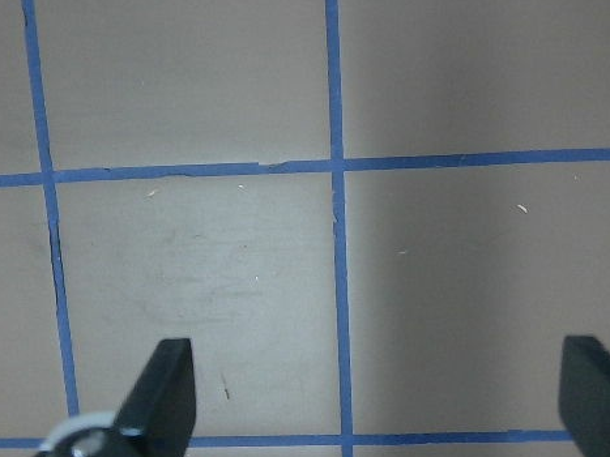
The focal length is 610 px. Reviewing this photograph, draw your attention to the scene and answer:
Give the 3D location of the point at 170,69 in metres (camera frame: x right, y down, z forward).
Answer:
(-0.107, -0.127, 0.487)

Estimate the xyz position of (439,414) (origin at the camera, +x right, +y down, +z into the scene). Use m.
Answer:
(0.115, 0.159, 0.526)

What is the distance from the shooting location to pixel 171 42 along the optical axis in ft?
1.583

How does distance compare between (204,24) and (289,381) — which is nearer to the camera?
(204,24)

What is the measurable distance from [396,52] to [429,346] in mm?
243

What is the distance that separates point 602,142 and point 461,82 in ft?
0.398

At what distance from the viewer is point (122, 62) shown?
1.604ft

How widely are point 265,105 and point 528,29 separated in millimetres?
212

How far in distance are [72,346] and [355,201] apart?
275mm

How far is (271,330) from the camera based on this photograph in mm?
524

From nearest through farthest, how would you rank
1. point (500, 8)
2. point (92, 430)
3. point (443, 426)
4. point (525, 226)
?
point (92, 430)
point (500, 8)
point (525, 226)
point (443, 426)

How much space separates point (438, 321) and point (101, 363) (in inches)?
11.48

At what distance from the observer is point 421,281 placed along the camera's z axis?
0.504 meters

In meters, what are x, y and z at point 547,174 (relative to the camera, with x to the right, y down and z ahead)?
(0.194, -0.043, 0.478)

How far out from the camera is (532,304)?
0.500m

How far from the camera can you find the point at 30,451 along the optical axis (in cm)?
56.5

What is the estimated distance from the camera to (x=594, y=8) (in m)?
0.450

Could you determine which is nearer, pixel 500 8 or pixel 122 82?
pixel 500 8

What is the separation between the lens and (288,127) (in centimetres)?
48.8

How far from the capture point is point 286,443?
0.543 metres

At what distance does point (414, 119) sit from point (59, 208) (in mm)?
302

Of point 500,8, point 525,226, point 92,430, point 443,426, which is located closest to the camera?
point 92,430
